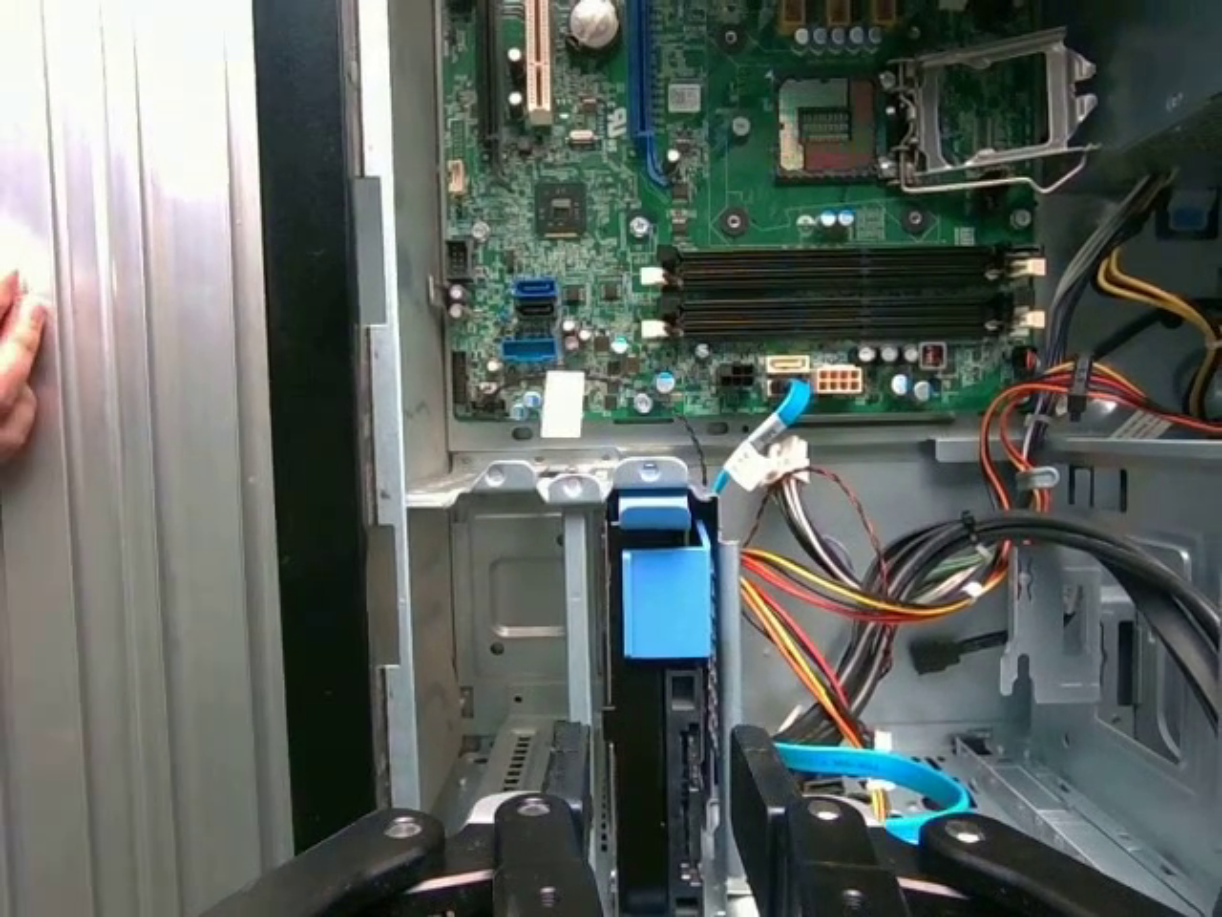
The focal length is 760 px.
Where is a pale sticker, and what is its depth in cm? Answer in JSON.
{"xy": [564, 402], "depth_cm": 25.7}
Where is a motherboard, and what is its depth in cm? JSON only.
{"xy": [764, 191], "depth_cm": 31.3}
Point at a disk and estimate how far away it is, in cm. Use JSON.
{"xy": [667, 633], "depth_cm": 18.0}
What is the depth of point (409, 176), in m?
0.273
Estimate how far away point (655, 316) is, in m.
0.309
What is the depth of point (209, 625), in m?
0.344
